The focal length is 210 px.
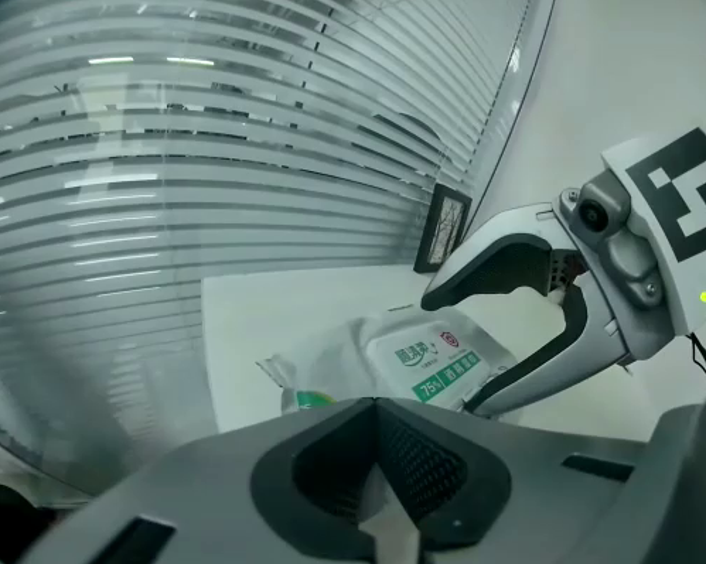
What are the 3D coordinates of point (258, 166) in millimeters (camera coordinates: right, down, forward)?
(-104, -125, 211)

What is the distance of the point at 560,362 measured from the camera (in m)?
0.074

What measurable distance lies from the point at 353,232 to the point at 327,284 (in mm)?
107

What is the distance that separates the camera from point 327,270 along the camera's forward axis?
29.8 centimetres

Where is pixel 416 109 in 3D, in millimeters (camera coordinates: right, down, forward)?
(89, -265, 267)

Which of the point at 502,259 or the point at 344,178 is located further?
the point at 344,178

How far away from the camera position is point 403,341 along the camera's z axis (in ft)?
0.478

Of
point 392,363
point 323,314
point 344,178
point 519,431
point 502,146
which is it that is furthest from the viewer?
point 502,146

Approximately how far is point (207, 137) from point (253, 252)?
0.139 meters

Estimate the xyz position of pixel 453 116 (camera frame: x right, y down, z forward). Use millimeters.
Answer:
(172, -306, 308)

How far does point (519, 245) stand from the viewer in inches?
4.55

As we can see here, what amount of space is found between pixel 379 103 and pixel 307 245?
216 mm

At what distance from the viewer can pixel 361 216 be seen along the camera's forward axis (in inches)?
12.74

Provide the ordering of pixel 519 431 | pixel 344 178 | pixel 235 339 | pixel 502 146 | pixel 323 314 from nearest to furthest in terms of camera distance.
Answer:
1. pixel 519 431
2. pixel 235 339
3. pixel 323 314
4. pixel 344 178
5. pixel 502 146

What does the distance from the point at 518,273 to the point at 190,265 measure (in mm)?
335

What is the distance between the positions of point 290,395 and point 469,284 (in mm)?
143

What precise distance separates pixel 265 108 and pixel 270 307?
0.205 metres

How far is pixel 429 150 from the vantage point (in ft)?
1.060

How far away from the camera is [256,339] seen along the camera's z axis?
0.578ft

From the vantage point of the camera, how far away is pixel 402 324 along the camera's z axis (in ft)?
0.535

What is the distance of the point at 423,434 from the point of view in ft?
0.206

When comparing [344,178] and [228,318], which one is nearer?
[228,318]

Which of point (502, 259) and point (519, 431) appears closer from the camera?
point (519, 431)
